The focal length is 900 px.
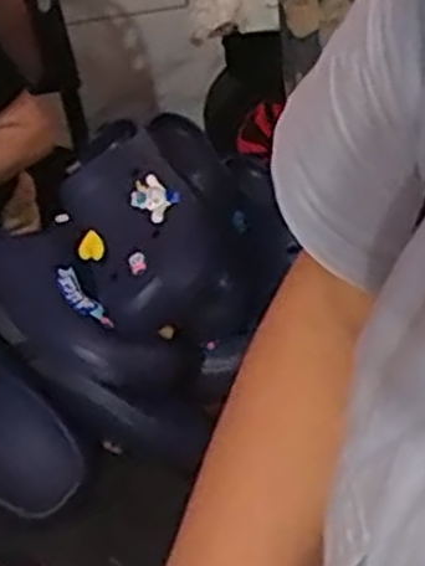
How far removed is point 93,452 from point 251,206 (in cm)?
29.8

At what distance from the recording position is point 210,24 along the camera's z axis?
1228 millimetres

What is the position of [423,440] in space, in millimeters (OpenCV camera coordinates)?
(55, 41, 237)

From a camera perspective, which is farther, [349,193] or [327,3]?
[327,3]

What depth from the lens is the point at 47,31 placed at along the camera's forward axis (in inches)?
58.13

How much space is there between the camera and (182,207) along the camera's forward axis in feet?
2.803

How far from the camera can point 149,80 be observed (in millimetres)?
2094

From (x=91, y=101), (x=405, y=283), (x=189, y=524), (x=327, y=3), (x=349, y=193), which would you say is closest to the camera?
(x=405, y=283)

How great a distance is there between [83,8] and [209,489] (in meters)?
1.546

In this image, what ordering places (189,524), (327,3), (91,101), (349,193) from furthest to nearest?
1. (91,101)
2. (327,3)
3. (189,524)
4. (349,193)

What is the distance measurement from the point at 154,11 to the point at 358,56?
5.713 feet

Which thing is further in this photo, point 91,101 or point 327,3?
point 91,101

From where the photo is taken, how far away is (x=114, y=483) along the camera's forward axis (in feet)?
2.886

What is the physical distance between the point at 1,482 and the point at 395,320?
643 millimetres

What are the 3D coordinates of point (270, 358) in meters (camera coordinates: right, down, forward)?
(0.028, 0.036, 0.433)

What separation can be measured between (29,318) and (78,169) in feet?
0.526

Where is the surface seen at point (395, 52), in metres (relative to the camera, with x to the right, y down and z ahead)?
(0.057, -0.071, 0.271)

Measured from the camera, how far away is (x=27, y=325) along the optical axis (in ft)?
2.947

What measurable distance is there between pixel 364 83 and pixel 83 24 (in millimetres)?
1639

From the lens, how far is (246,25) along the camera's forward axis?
1241mm

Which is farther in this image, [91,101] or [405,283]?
[91,101]

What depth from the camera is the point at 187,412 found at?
36.29 inches

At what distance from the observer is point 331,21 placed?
82.8 centimetres
